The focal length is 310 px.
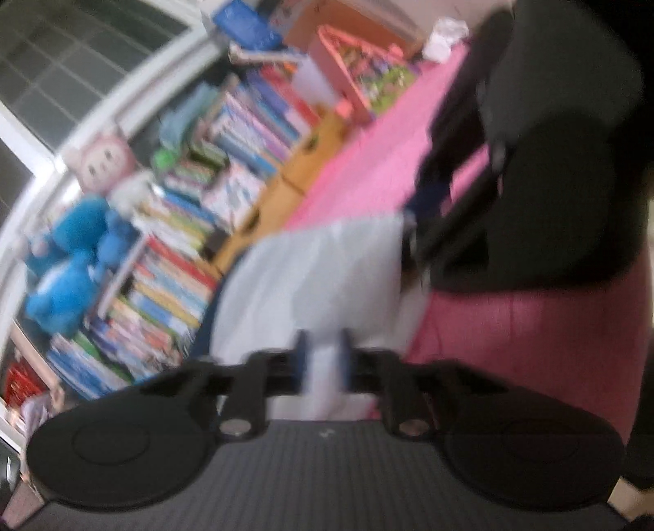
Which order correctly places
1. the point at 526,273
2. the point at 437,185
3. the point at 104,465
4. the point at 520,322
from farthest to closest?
the point at 437,185, the point at 520,322, the point at 526,273, the point at 104,465

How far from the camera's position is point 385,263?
0.156 m

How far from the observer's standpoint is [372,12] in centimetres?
48.9

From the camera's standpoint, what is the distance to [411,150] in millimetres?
345

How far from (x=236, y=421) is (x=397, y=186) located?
295 mm

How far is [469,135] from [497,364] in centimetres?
10.1

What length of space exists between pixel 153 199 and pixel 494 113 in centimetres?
66.2

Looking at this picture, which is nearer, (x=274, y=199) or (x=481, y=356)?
(x=481, y=356)

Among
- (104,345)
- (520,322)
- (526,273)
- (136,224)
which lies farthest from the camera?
(136,224)

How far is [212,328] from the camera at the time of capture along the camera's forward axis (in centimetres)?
28.6

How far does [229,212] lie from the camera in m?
0.593

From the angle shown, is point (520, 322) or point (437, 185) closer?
point (520, 322)

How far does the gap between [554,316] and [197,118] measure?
0.771 meters

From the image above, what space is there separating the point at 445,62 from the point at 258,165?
0.458 meters

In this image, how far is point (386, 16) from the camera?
50.0 cm

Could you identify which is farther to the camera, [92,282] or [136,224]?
[136,224]

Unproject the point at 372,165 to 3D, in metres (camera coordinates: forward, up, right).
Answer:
(0.430, 0.145, 0.068)

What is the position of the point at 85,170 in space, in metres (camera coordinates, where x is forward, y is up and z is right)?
(0.524, 0.221, -0.565)

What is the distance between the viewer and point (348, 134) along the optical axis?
2.275ft

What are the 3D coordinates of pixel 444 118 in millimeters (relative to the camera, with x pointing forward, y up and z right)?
(124, 68, 55)

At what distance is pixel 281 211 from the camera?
0.627 meters

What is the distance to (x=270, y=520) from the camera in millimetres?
35

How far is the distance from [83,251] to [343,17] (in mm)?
727
